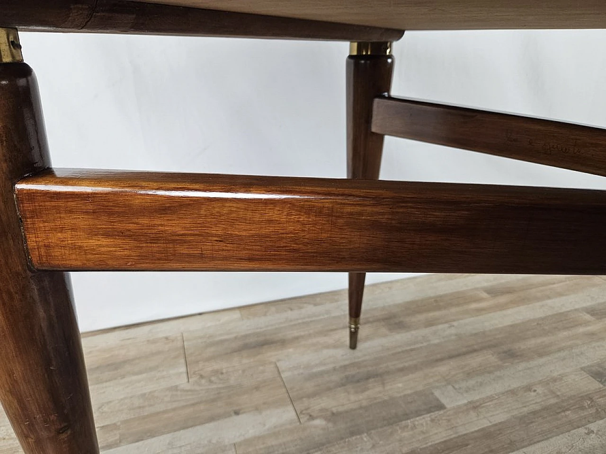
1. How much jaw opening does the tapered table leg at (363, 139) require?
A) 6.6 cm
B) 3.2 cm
A
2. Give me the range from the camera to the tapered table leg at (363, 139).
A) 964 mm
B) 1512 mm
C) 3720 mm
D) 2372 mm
B
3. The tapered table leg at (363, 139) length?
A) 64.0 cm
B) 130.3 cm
A
